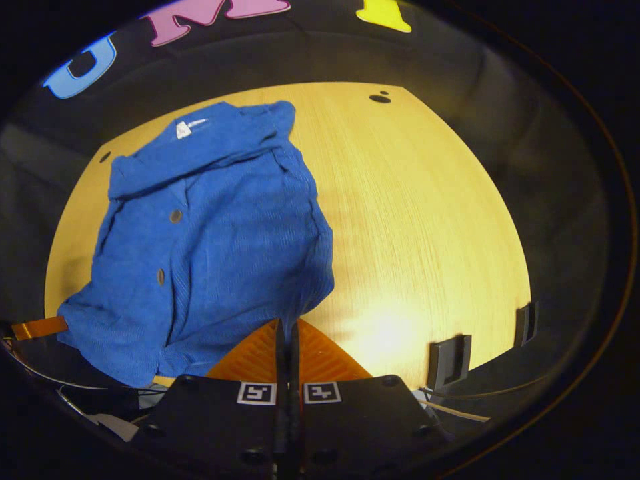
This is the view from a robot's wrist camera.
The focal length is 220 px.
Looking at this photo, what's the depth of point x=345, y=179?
29.6 centimetres
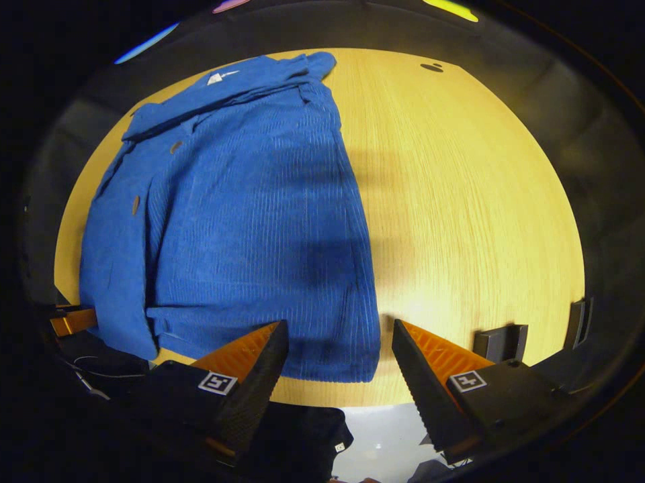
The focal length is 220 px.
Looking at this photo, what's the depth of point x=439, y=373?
7.1 centimetres
